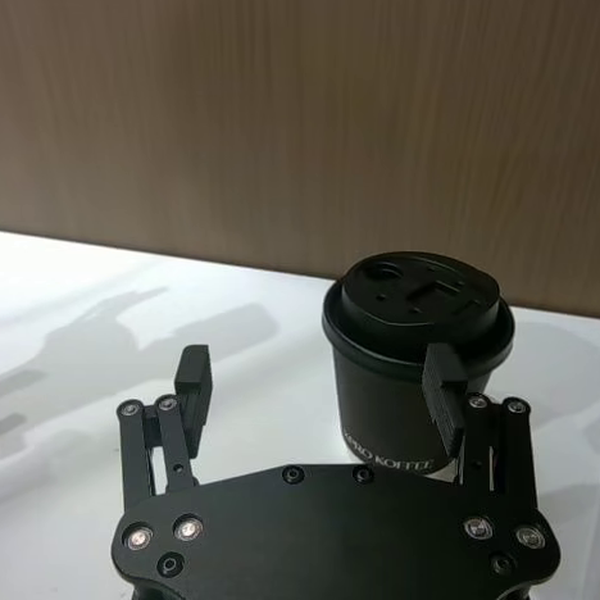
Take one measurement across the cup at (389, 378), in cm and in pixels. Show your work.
Physical span ≈ 11.4 cm
Edges: (352, 450), (451, 259)
Apparent span = √((451 - 352)² + (450 - 259)²) = 215 px
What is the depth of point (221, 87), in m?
0.395
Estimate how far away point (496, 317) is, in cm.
22.9
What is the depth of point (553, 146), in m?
0.344
